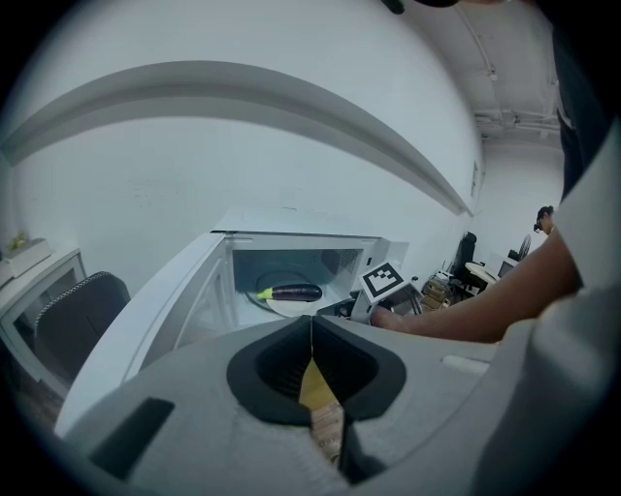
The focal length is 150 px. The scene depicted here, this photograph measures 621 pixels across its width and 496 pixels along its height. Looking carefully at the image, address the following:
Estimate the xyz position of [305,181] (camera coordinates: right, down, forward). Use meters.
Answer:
(-0.031, -0.296, 0.643)

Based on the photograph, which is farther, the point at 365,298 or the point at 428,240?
the point at 428,240

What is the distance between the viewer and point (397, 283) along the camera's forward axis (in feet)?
0.633

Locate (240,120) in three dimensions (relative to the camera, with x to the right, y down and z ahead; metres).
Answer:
(-0.282, -0.494, 0.438)

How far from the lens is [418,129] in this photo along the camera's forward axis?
626 mm

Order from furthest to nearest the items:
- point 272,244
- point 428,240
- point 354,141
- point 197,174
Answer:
1. point 428,240
2. point 354,141
3. point 197,174
4. point 272,244

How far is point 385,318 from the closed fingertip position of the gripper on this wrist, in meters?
0.138

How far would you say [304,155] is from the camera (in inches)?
23.49

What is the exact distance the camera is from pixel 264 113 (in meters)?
0.462

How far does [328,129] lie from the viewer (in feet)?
1.930

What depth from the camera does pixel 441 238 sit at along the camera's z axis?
1569mm

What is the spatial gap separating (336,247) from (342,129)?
0.673m

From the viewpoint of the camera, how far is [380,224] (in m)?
0.950

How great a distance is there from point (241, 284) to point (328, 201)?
55.8 cm

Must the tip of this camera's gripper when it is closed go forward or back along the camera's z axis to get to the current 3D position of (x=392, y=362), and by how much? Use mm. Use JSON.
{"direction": "back", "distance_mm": 58}

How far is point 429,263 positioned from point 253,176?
85.34 inches

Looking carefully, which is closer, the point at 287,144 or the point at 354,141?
the point at 287,144

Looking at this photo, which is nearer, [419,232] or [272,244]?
[272,244]

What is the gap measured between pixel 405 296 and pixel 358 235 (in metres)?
0.157

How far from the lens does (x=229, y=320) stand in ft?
0.734

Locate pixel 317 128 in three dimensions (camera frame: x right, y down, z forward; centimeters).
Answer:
(2.7, -54.2, 56.9)

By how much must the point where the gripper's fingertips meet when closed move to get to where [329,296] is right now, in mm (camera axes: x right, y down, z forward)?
(45, 102, 317)

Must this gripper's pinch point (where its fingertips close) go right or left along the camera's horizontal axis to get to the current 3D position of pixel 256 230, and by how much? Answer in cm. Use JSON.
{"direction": "left", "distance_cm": 9.7}

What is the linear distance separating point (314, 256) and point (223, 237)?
397 mm

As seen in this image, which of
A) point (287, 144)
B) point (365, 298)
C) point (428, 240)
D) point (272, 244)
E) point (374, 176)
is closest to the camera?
point (365, 298)

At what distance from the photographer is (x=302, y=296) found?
38.1cm

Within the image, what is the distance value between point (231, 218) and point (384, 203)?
3.042 feet
